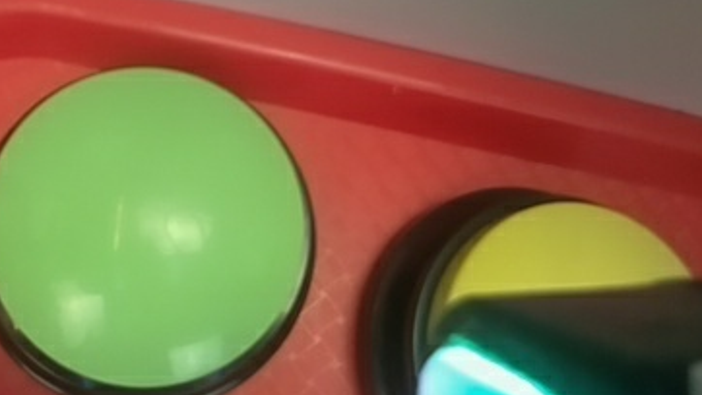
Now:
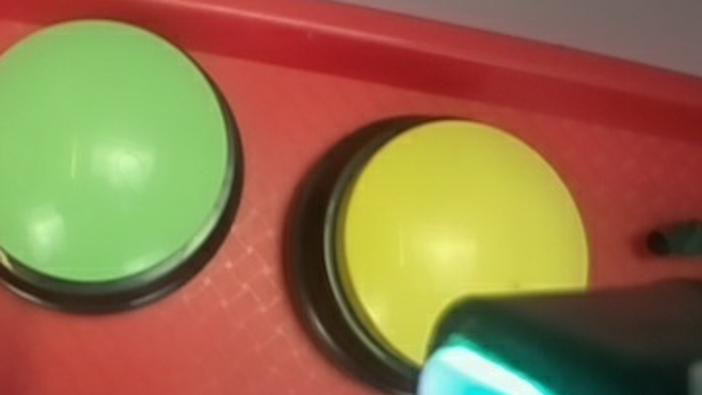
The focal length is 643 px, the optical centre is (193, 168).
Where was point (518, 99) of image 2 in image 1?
[627, 170]
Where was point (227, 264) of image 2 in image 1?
[291, 356]
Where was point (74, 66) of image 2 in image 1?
[126, 122]
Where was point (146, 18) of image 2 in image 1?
[206, 62]
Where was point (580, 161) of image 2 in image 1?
[693, 243]
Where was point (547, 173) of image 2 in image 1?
[677, 267]
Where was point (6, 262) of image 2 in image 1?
[36, 355]
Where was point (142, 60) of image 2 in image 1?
[207, 118]
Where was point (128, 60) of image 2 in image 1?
[191, 117]
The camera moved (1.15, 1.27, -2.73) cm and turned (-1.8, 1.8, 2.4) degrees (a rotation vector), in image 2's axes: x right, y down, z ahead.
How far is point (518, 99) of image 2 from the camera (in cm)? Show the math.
Match in image 1: (627, 170)
Lens distortion: too large to triangulate
Depth: about 21.2 cm
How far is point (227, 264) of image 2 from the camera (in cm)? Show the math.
Match in image 1: (291, 356)
Lens distortion: small
With the camera's turn undone = (291, 356) rotated by (1.8, -1.8, -2.4) degrees = (277, 330)
Parallax in y = 330 - 264 = 66 px
Pixels from centre = 330 - 168 = 162 px
Depth = (focal length * move down - pixels from centre * move ahead) / parallax = (643 * 1.27 - 162 * (-2.73)) / 66 = (816.61 - (-442.26)) / 66 = 1258.87 / 66 = 19.1 cm
